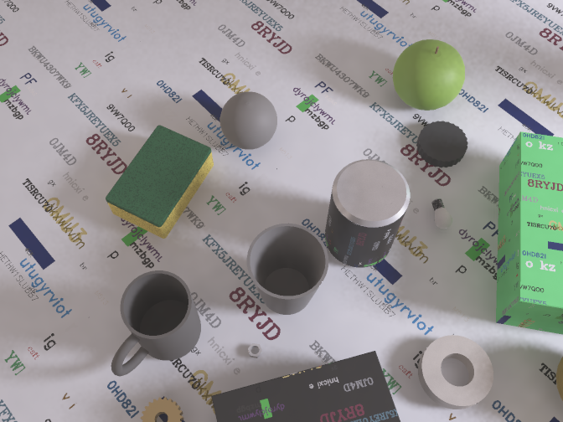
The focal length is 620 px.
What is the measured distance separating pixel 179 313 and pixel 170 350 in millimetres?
57

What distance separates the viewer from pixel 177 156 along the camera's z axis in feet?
2.285

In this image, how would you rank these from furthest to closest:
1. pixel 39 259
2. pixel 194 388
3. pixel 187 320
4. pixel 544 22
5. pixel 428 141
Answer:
pixel 544 22, pixel 428 141, pixel 39 259, pixel 194 388, pixel 187 320

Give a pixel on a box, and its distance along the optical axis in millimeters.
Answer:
[547, 235], 618 millimeters

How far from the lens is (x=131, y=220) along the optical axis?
69.0 cm

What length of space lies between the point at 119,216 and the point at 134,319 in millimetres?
137

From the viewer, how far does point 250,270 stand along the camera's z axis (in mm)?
584

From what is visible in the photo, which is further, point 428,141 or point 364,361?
point 428,141

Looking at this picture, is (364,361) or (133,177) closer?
(364,361)

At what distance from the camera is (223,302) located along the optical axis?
657mm

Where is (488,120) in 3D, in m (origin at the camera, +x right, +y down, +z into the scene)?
(0.251, -0.110, 0.766)

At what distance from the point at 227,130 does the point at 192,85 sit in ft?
0.394

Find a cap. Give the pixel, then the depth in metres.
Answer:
(441, 144), 0.733 metres

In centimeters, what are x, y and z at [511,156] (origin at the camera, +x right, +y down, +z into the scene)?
(25.2, -6.0, 69.2)

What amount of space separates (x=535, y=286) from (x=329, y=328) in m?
0.203

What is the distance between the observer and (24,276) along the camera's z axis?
0.668 metres

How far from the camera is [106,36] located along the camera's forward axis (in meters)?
0.824

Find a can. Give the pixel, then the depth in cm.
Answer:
(365, 212), 58.4 cm

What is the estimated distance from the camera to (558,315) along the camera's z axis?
1.973 ft

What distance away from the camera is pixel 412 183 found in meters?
0.725
